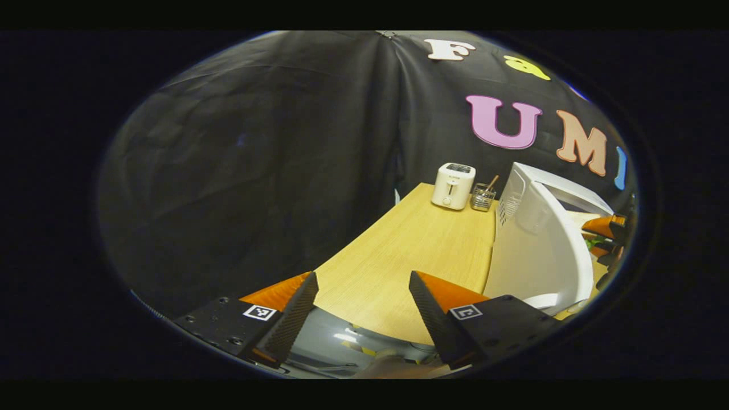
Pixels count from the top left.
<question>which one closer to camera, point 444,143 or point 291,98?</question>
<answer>point 291,98</answer>
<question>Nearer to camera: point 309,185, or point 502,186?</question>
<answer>point 309,185</answer>
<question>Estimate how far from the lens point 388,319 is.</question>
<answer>24.1 cm</answer>
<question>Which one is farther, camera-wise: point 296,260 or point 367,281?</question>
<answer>point 296,260</answer>
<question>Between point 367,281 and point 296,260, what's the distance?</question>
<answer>31.0 cm</answer>
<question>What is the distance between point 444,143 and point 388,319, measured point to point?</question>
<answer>75.5 cm</answer>
